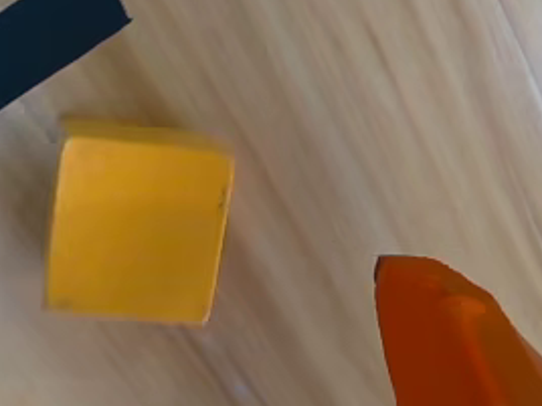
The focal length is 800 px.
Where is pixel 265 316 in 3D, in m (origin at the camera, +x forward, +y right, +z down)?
(0.232, -0.002, 0.033)

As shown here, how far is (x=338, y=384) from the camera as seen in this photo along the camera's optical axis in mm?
243

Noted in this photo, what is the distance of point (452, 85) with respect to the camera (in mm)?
233

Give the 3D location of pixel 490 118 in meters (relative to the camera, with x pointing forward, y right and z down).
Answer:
(0.239, 0.061, -0.024)

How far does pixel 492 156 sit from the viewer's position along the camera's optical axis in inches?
9.50

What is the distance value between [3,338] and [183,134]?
0.07 metres

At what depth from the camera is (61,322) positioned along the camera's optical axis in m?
0.21

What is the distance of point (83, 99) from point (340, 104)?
7.0 cm

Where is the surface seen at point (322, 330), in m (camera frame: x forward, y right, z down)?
(0.238, 0.014, 0.038)

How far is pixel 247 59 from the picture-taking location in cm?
21.4

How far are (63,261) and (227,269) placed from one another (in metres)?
0.06

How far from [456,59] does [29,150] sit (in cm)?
12.0

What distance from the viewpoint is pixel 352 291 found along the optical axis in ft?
0.78

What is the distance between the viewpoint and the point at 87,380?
220 mm

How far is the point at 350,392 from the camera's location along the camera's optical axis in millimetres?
245

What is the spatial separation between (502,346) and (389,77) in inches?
4.70

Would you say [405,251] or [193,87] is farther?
[405,251]

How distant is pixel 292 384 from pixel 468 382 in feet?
0.41

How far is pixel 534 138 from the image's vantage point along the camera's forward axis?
0.801ft

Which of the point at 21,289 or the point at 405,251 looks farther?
the point at 405,251
